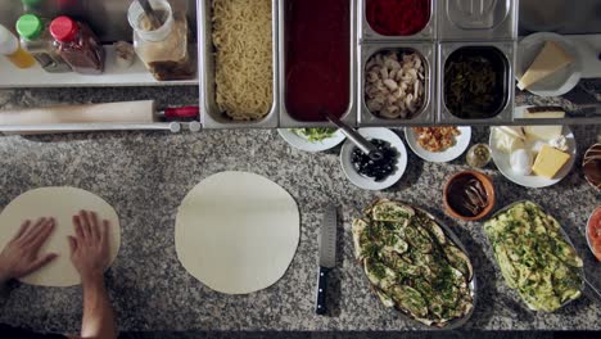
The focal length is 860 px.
sensor-to-chef's knife at (326, 256) distance (m) ... 2.26
nearer item, the stainless steel food container at (428, 75) vs the raw dough disc at (236, 233) ... stainless steel food container
the bowl of black olive at (375, 167) depth from viewpoint (m) ... 2.26
measured distance the raw dough disc at (236, 233) to the stainless steel food container at (428, 75) (m) ... 0.69
viewer distance to the white ceramic bowl at (533, 177) (m) ... 2.26
pixel (94, 236) depth (m) ... 2.30
distance camera to pixel (444, 72) (m) ... 1.99
pixel (14, 272) z distance from camera (m) ... 2.26
